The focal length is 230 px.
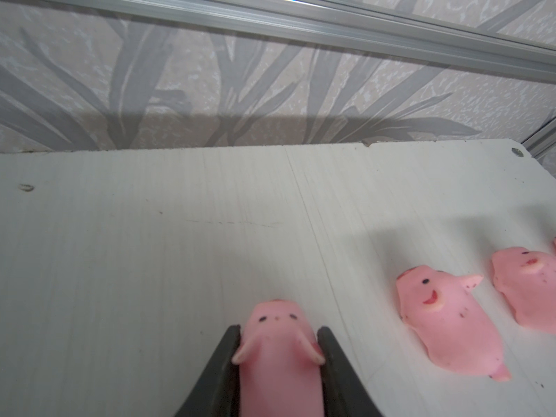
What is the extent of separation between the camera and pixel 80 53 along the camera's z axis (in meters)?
0.239

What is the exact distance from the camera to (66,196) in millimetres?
119

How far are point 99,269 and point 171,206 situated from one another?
0.040m

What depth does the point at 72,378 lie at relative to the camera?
85 mm

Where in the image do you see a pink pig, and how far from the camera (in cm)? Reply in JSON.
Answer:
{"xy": [277, 313], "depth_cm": 8.8}

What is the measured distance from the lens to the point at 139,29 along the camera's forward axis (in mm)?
231

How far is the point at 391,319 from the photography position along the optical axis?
120mm

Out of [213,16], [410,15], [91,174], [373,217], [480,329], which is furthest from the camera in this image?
[410,15]

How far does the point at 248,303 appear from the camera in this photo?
11.0 centimetres

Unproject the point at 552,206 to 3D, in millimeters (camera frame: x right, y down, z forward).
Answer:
(239, -2, 198)

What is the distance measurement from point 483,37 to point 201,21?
32.8cm

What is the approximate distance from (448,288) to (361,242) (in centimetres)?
4.7

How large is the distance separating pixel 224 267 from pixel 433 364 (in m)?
0.111

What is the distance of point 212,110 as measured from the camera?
0.317m

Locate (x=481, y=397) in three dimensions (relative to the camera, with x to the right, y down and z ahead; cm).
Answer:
(9.6, 8.4, 10.9)

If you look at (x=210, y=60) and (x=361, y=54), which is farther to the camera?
(x=361, y=54)

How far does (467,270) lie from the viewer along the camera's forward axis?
14.6 cm

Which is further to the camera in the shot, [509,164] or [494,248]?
[509,164]
